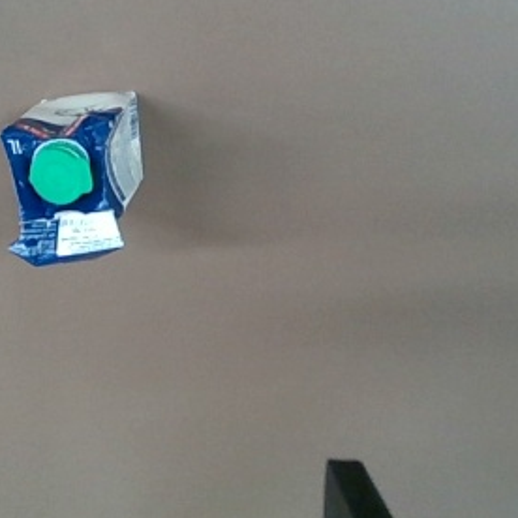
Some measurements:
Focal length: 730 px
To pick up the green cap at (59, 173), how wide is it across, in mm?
34 millimeters or so.

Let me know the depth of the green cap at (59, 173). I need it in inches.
The green cap at (59, 173) sits about 14.9 inches away.

